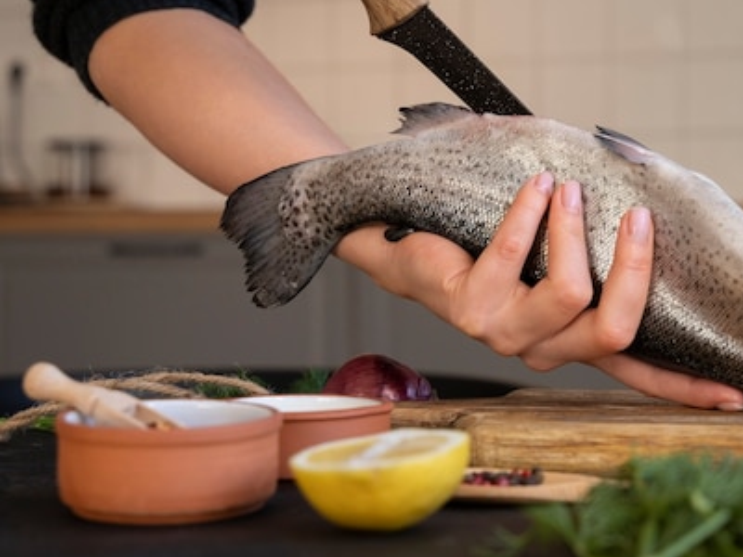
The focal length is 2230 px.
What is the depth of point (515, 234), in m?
1.179
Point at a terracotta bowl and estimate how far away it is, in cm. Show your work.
Position in the image: (169, 465)
Edge pixels: (56, 476), (277, 452)
Span in pixels = √((277 − 56)² + (476 − 452)²) = 222 px
Actual span ≈ 9.3 cm
Distance = focal length × actual span / span in pixels = 2230 × 9.3 / 222 = 93.4 cm
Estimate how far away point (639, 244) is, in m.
1.175
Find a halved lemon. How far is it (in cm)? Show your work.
Position in the image: (383, 476)
Edge pixels: (299, 489), (467, 465)
Span in pixels = √((467 − 299)² + (489 − 465)²) = 170 px
Actual span ≈ 6.9 cm
Distance = focal length × actual span / span in pixels = 2230 × 6.9 / 170 = 90.5 cm
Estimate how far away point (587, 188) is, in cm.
120.2
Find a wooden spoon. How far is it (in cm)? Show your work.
Position in the image: (93, 400)
Edge pixels: (25, 375), (179, 427)
Span in pixels = √((179 − 25)² + (427 − 375)²) = 163 px
Actual span ≈ 7.0 cm
Distance = focal length × actual span / span in pixels = 2230 × 7.0 / 163 = 95.8 cm
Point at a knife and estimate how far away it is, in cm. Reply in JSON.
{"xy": [407, 15], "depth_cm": 125.5}
